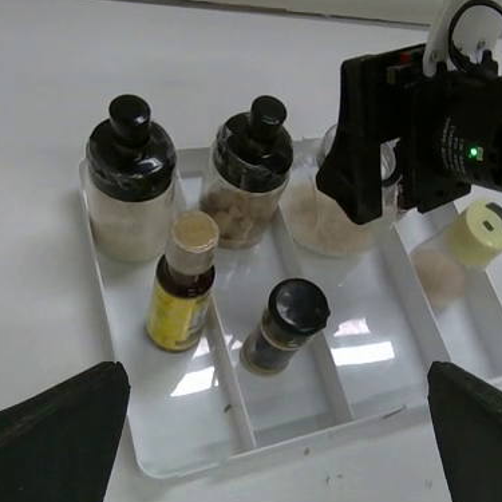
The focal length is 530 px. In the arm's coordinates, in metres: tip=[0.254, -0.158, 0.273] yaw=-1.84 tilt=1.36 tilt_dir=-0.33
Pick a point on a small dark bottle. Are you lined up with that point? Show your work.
Small dark bottle: at (287, 321)
Where the gripper would land, going straight down: (185, 494)
Error right in the picture ~ 0.044 m
Error up in the picture ~ 0.092 m
Picture right, in the arm's axes = (cos(yaw), sin(yaw)) = (cos(-1.84), sin(-1.84)) = (-0.266, -0.964)
Picture up, in the arm's axes = (-sin(yaw), cos(yaw)) = (0.964, -0.266)
Move = error right * picture right + error up * picture up = 0.044 * (-0.266, -0.964) + 0.092 * (0.964, -0.266) = (0.077, -0.067) m
Target = tip + move = (0.254, -0.158) + (0.077, -0.067) = (0.331, -0.225) m
Distance to move = sqrt(0.077**2 + (-0.067)**2) = 0.102 m
Lined up (within 0.02 m)? 0.102 >= 0.02, so no
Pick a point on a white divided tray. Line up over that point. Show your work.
White divided tray: at (267, 455)
Where the gripper would land, going straight down: (185, 494)
Error right in the picture ~ 0.058 m
Error up in the picture ~ 0.031 m
Picture right, in the arm's axes = (cos(yaw), sin(yaw)) = (cos(-1.84), sin(-1.84)) = (-0.266, -0.964)
Picture up, in the arm's axes = (-sin(yaw), cos(yaw)) = (0.964, -0.266)
Move = error right * picture right + error up * picture up = 0.058 * (-0.266, -0.964) + 0.031 * (0.964, -0.266) = (0.014, -0.064) m
Target = tip + move = (0.254, -0.158) + (0.014, -0.064) = (0.268, -0.222) m
Distance to move = sqrt(0.014**2 + (-0.064)**2) = 0.066 m
Lined up already (within 0.02 m)? 0.066 >= 0.02, so no
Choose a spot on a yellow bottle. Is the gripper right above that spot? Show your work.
Yellow bottle: at (180, 295)
Where the gripper would land, going straight down: (185, 494)
Error right in the picture ~ -0.023 m
Error up in the picture ~ 0.103 m
Picture right, in the arm's axes = (cos(yaw), sin(yaw)) = (cos(-1.84), sin(-1.84)) = (-0.266, -0.964)
Picture up, in the arm's axes = (-sin(yaw), cos(yaw)) = (0.964, -0.266)
Move = error right * picture right + error up * picture up = -0.023 * (-0.266, -0.964) + 0.103 * (0.964, -0.266) = (0.105, -0.005) m
Target = tip + move = (0.254, -0.158) + (0.105, -0.005) = (0.359, -0.163) m
Distance to move = sqrt(0.105**2 + (-0.005)**2) = 0.105 m
Lined up (within 0.02 m)? 0.105 >= 0.02, so no
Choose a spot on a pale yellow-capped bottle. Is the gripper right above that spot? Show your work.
Pale yellow-capped bottle: at (461, 248)
Where the gripper would land, going straight down: (185, 494)
Error right in the picture ~ 0.194 m
Error up in the picture ~ 0.184 m
Picture right, in the arm's axes = (cos(yaw), sin(yaw)) = (cos(-1.84), sin(-1.84)) = (-0.266, -0.964)
Picture up, in the arm's axes = (-sin(yaw), cos(yaw)) = (0.964, -0.266)
Move = error right * picture right + error up * picture up = 0.194 * (-0.266, -0.964) + 0.184 * (0.964, -0.266) = (0.126, -0.236) m
Target = tip + move = (0.254, -0.158) + (0.126, -0.236) = (0.380, -0.394) m
Distance to move = sqrt(0.126**2 + (-0.236)**2) = 0.268 m
Lined up (within 0.02 m)? 0.268 >= 0.02, so no
